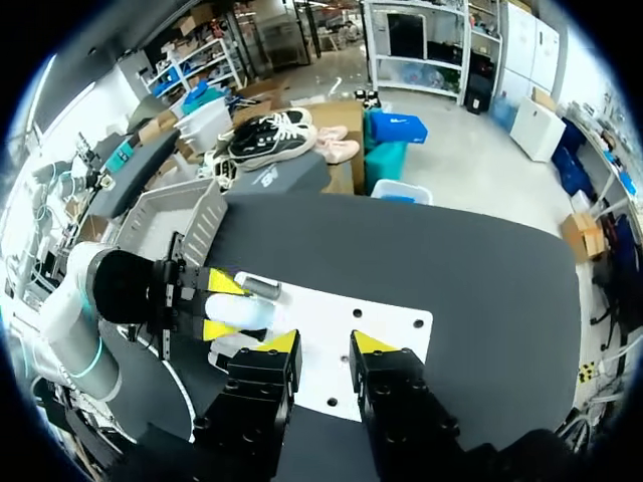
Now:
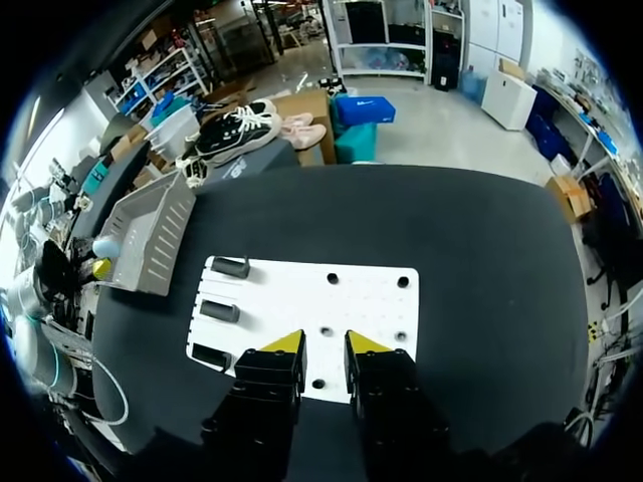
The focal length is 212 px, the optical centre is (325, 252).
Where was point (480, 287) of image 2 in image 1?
[484, 335]
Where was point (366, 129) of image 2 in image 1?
[396, 147]
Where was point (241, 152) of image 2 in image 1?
[274, 160]
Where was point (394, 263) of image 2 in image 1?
[411, 304]
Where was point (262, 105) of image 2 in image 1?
[299, 115]
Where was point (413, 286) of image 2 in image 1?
[426, 328]
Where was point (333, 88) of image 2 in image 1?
[368, 101]
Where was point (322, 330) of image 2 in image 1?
[341, 358]
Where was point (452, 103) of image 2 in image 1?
[482, 127]
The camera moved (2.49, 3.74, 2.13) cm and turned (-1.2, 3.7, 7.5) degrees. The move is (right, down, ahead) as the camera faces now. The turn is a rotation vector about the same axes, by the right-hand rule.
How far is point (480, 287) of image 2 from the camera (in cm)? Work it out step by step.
Match in image 1: (484, 335)
Lens distortion: too large to triangulate
Depth by eye ≈ 21.4 cm
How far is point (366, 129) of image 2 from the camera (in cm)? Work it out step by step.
Match in image 1: (396, 147)
Lens distortion: too large to triangulate
Depth by eye ≈ 105.6 cm
